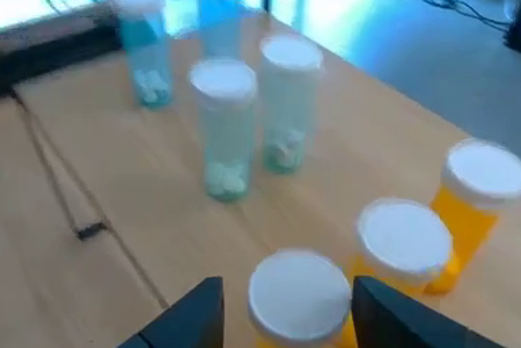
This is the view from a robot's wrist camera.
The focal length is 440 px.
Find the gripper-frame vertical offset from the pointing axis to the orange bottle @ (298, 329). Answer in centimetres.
down: 0.6 cm
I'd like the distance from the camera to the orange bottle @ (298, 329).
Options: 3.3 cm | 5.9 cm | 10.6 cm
10.6 cm
